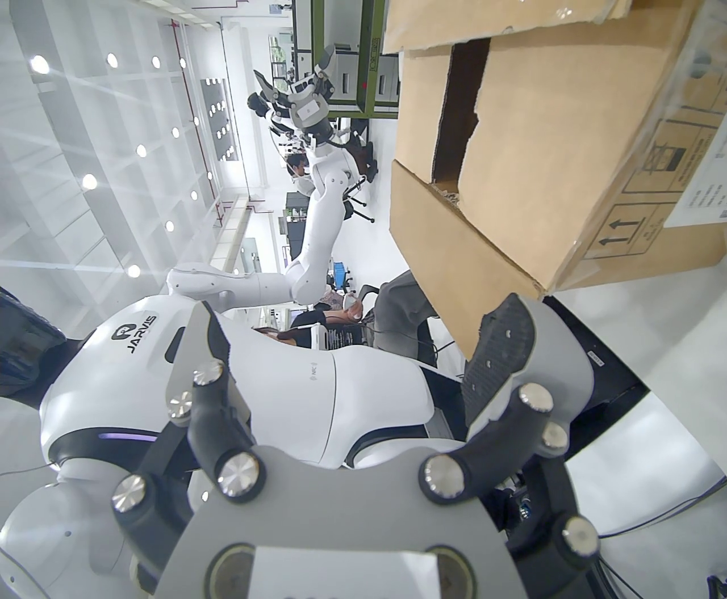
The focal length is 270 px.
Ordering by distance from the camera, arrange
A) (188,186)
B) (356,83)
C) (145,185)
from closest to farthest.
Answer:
(356,83), (145,185), (188,186)

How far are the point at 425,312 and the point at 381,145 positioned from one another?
2400mm

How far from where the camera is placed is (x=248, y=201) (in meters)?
6.103

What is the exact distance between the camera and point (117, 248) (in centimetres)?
428.7

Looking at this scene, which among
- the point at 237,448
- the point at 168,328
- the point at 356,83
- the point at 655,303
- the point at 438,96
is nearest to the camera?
the point at 237,448

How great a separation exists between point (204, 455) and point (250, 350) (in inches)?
17.69

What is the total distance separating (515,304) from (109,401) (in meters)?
0.468

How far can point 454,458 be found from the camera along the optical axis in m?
0.061

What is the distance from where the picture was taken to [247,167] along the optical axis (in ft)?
19.637

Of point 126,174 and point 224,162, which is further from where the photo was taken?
point 224,162

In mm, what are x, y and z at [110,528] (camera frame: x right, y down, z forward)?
(-298, 289, 282)

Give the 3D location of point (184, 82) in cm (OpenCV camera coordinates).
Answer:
(-369.3, -430.5, 534.3)

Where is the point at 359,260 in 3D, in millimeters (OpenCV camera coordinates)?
(-14, -397, 4052)

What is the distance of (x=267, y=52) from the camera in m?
4.984

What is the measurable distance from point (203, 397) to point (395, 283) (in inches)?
36.38

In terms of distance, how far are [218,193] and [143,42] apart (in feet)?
9.650

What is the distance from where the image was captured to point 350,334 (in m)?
1.307

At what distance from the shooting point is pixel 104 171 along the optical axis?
3.875 metres

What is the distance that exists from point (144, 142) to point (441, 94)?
6282mm

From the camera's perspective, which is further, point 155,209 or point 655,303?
point 155,209

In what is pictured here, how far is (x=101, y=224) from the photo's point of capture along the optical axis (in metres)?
4.050

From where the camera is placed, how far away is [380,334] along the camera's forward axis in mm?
1081

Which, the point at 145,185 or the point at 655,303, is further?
the point at 145,185
